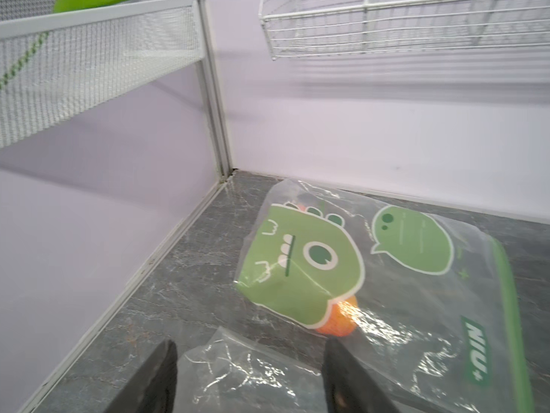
1. how far left-right is the basket at (394, 13) relative to the hand
A: 160 mm to the right
B: 160 mm to the left
A
2. State the lateral offset of the green-printed bag at (319, 256) with respect to the gripper tips.
A: 99 mm to the right
B: 99 mm to the left
A
3. Where is the basket at (394, 13) vertically relative to where my hand is pointing, in the wrist camera image?
A: 143 mm up
B: 143 mm down
A
4. remaining end effector advance to the green-printed bag at (319, 256)?
A: 140 mm
B: 208 mm
B
5. How far does the arm still need to advance before the fingertips are even with the basket at (394, 13)?
A: 471 mm
B: 265 mm
B
